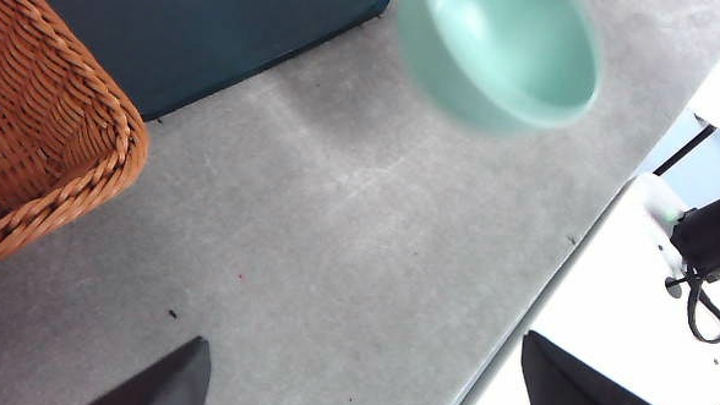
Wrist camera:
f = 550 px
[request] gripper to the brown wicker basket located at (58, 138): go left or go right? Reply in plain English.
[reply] To reach the brown wicker basket, the hand has to go left.
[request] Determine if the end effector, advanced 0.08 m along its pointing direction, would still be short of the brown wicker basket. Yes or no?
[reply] yes
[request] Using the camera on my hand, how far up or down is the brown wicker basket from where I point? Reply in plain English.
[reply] Measured in the wrist cam image, the brown wicker basket's vertical distance from the end effector's aim line is 0.006 m up.
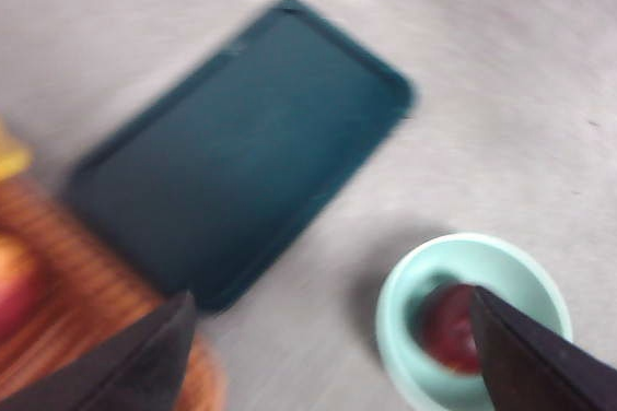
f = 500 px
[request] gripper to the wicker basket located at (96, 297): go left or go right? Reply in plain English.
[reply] To reach the wicker basket, the hand has to go left.
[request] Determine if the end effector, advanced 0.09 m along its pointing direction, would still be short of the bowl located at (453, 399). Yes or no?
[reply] yes
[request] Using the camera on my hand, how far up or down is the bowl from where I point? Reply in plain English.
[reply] Measured in the wrist cam image, the bowl's vertical distance from the end effector's aim line is 0.179 m down.
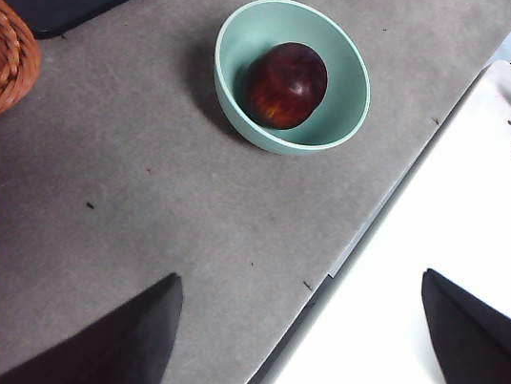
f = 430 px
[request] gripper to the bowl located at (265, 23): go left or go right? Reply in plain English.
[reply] To reach the bowl, the hand has to go left.
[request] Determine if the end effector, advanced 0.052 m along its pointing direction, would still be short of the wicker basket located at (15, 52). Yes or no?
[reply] yes
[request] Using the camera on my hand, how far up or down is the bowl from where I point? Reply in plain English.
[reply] Measured in the wrist cam image, the bowl's vertical distance from the end effector's aim line is 0.066 m up.
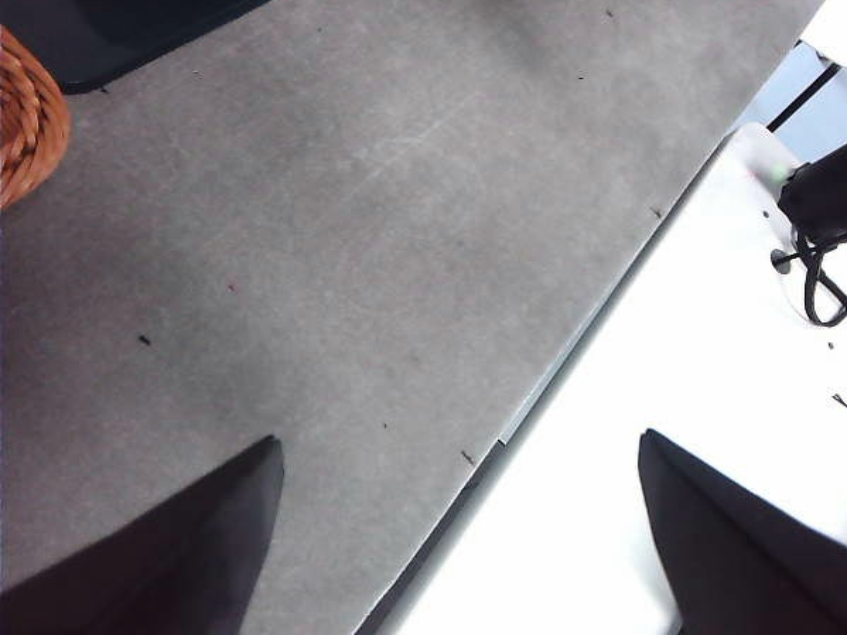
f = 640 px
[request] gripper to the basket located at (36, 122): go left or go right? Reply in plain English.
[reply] To reach the basket, the hand has to go left.
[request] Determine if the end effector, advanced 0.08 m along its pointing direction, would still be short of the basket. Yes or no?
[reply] yes
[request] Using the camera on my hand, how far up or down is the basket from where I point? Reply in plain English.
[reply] Measured in the wrist cam image, the basket's vertical distance from the end effector's aim line is 0.049 m up.
